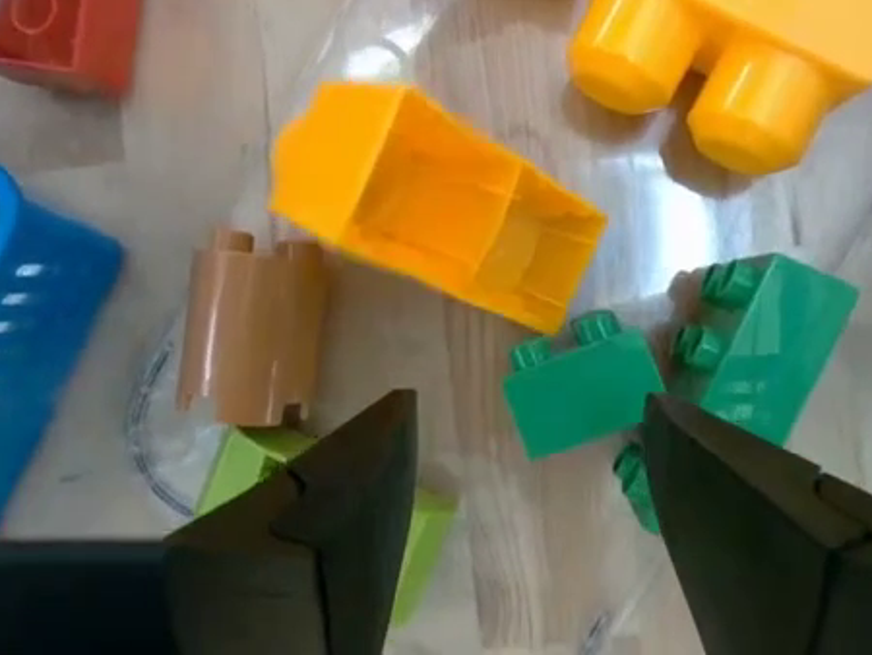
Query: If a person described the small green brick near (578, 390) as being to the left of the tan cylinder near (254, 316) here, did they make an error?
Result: yes
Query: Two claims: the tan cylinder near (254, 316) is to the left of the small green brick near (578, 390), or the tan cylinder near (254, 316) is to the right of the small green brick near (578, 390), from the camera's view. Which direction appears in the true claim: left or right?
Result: left
